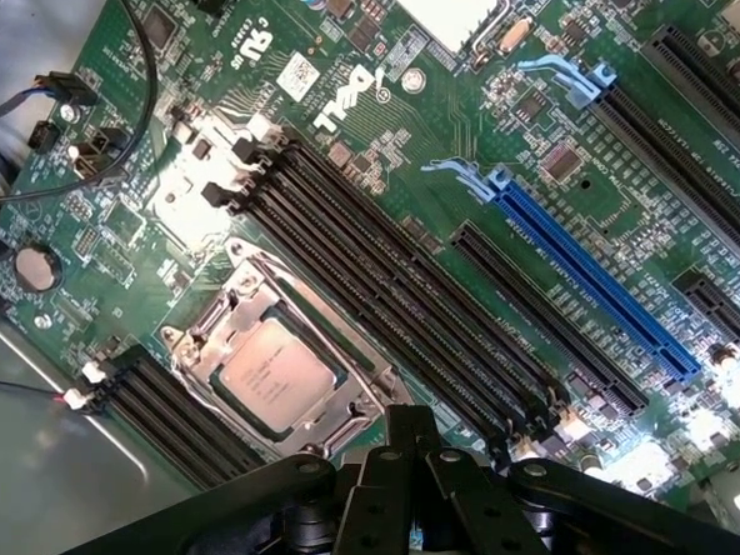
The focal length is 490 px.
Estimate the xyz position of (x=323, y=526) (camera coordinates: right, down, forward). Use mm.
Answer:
(-10, 51, 100)

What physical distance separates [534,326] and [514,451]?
48 millimetres

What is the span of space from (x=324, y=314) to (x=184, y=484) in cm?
12.7

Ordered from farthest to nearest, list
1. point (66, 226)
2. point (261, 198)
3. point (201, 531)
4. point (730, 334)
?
point (66, 226) → point (261, 198) → point (730, 334) → point (201, 531)

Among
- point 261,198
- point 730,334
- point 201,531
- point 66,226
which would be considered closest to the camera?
point 201,531

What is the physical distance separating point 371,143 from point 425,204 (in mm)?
29

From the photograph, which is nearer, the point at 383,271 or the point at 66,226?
the point at 383,271

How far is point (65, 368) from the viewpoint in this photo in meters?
0.24

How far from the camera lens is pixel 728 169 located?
0.15 meters

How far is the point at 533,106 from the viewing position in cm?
16.1

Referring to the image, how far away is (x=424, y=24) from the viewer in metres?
0.16

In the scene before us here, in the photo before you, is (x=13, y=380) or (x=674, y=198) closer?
(x=674, y=198)

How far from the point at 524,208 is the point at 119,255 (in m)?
0.17

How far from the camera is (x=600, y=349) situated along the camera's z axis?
0.18 meters

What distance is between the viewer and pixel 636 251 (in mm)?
166

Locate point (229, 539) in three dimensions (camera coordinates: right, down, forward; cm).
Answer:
(-2.5, 4.6, 8.5)

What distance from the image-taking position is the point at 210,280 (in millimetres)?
209

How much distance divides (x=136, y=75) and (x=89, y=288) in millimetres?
98

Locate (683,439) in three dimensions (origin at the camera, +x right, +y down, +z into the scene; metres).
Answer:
(0.117, 0.060, 0.180)

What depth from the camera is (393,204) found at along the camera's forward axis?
181 millimetres

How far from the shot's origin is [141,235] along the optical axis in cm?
21.1

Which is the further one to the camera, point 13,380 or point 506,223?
point 13,380

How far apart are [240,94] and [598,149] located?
12.8 cm
